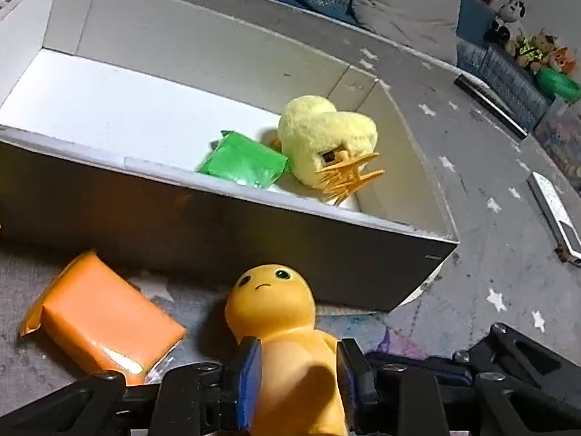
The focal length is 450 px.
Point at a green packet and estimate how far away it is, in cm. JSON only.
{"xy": [239, 163], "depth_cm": 26.5}
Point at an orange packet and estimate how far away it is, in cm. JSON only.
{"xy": [102, 323], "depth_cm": 17.2}
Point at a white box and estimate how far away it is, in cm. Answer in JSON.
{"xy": [187, 182], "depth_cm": 17.6}
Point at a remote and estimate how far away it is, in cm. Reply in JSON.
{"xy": [559, 220], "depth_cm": 51.5}
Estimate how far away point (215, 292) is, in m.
0.236
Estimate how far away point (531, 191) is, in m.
0.570
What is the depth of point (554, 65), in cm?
203.2
